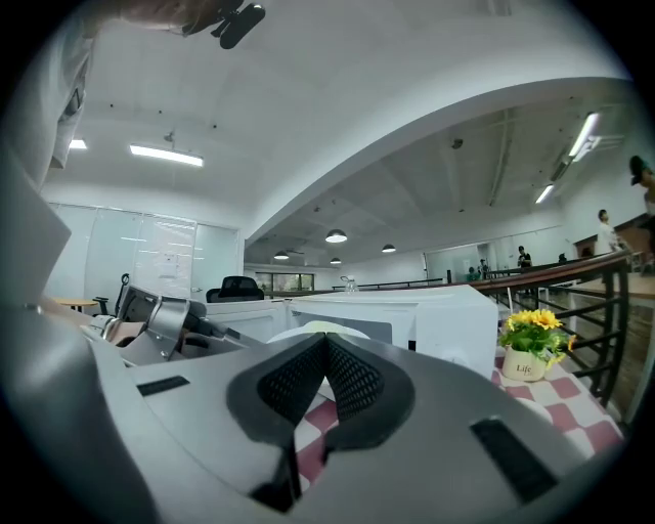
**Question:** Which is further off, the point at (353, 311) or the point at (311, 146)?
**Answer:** the point at (311, 146)

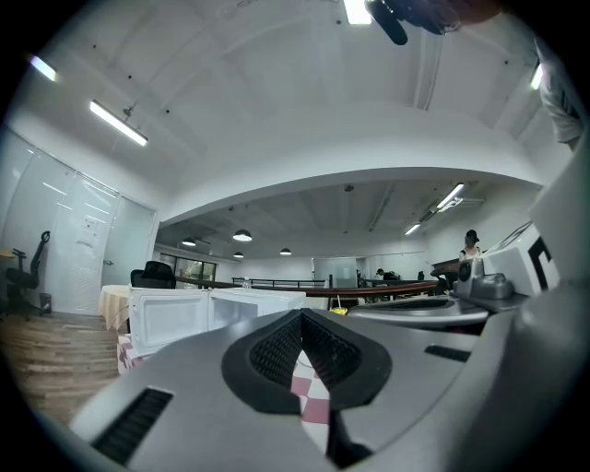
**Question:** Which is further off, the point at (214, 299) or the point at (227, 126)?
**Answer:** the point at (227, 126)

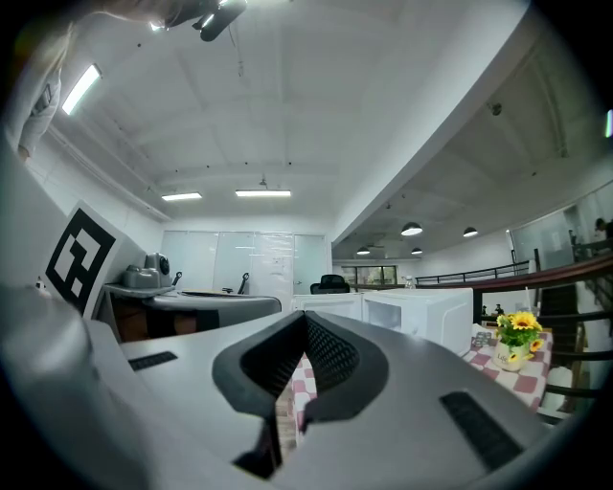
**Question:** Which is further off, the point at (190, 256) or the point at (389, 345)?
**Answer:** the point at (190, 256)

